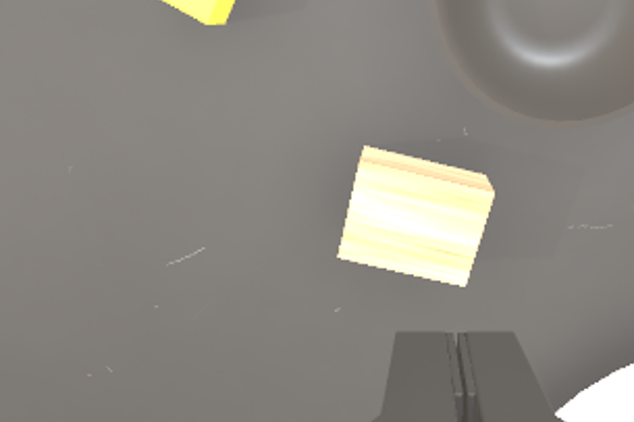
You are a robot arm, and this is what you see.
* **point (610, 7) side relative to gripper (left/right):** right
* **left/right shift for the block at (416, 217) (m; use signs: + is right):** -0.005
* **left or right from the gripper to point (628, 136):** right
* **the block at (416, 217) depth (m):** 0.221
